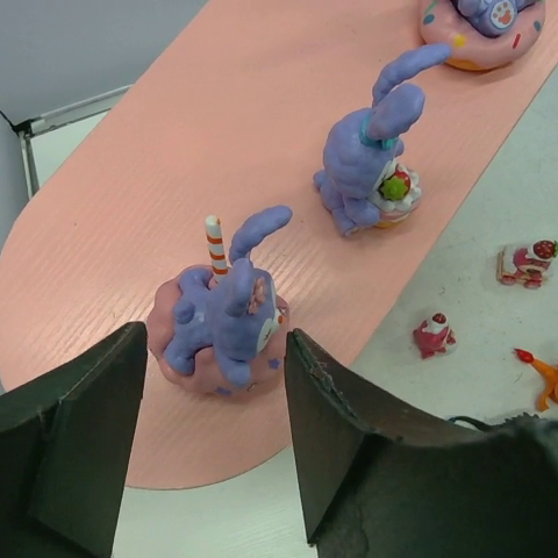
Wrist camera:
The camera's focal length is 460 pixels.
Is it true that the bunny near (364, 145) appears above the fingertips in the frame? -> yes
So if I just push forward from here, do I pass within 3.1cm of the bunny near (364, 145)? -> no
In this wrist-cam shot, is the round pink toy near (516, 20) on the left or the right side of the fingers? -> right
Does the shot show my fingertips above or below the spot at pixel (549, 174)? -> below
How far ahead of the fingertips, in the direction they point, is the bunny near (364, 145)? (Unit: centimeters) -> 6.8cm
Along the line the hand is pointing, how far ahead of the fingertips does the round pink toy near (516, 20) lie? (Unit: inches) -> 6.3in
